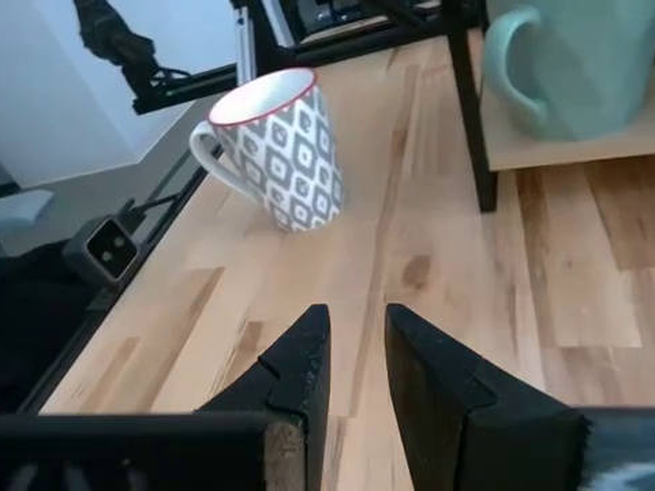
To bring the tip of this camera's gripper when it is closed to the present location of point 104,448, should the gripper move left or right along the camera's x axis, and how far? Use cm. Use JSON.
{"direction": "left", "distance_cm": 2.6}

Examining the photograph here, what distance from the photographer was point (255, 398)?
0.201ft

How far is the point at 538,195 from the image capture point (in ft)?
1.00

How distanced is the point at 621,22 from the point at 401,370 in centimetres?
21.7

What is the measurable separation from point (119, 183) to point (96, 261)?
2.66m

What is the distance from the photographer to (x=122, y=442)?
0.114 feet

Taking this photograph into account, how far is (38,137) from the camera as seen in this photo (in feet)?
9.46

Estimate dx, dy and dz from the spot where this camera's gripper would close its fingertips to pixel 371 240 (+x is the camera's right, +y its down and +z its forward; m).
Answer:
(0.024, -0.022, 0.217)

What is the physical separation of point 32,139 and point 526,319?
3.46 m

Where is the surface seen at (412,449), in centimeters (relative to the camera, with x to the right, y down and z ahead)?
(1.6, 3.9, 8.5)

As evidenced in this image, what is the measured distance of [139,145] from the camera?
292.9 centimetres

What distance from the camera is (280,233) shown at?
0.37 meters

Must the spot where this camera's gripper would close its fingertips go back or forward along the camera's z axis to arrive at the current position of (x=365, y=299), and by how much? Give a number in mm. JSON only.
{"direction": "forward", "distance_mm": 175}

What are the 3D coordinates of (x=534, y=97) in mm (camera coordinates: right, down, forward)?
(115, -83, 250)

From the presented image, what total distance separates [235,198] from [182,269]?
9.7 cm

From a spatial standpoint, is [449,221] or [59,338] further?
[59,338]

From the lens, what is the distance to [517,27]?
225mm

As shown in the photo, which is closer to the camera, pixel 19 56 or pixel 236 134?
pixel 236 134

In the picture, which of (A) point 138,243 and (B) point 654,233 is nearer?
(B) point 654,233

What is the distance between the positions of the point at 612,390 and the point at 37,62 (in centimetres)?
315.6

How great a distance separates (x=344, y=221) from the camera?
0.35 m

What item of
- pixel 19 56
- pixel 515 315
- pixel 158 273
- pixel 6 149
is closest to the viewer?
pixel 515 315

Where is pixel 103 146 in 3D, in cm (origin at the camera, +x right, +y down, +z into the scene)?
(-146.2, -64.3, 285.4)

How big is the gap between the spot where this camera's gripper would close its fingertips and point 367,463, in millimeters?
128

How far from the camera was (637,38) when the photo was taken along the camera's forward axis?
0.721 feet

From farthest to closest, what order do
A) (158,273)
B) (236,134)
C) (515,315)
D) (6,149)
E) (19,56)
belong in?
1. (6,149)
2. (19,56)
3. (158,273)
4. (236,134)
5. (515,315)

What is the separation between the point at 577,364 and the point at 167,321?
0.873 feet
